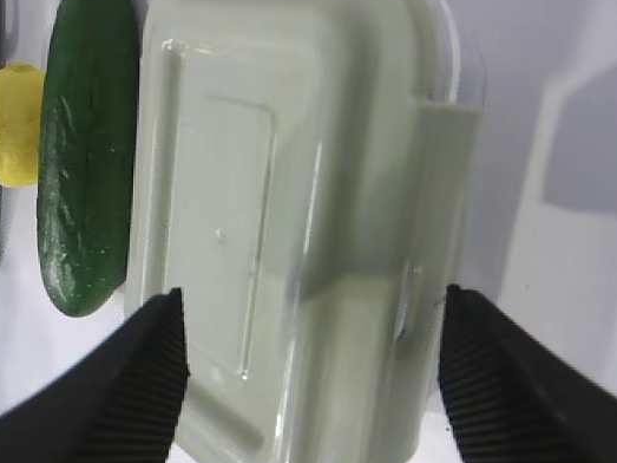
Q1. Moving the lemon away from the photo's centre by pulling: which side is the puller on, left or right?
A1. left

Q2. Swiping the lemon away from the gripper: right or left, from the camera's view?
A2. left

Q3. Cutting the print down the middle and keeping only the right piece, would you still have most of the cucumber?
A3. no

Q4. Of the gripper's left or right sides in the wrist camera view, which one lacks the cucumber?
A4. right

